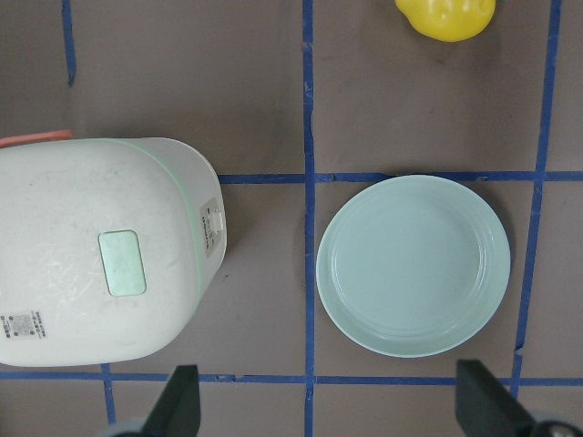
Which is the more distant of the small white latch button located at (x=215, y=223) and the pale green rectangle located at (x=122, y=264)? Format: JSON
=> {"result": "small white latch button"}
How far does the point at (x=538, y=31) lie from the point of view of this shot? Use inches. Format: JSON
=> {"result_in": 16.1}
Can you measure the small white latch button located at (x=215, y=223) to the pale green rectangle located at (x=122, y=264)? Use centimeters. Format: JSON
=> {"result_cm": 10.9}
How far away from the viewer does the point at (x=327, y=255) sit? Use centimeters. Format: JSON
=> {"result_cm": 44.9}
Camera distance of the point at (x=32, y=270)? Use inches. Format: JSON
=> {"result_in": 11.1}
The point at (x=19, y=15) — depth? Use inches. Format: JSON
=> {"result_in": 16.8}
